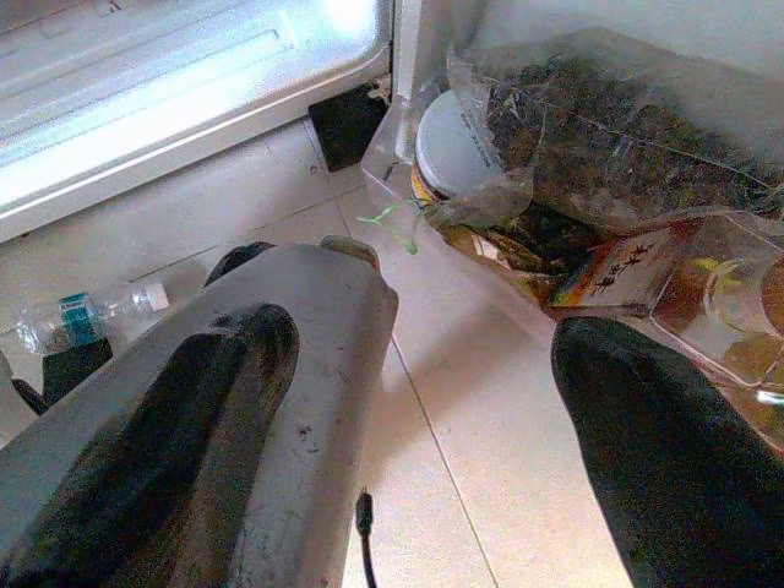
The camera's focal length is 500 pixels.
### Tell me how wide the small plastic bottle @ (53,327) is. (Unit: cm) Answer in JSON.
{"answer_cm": 5.4}

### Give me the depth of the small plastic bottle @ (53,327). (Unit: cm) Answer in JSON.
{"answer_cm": 52.0}

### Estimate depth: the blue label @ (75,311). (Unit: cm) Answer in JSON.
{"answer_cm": 52.3}

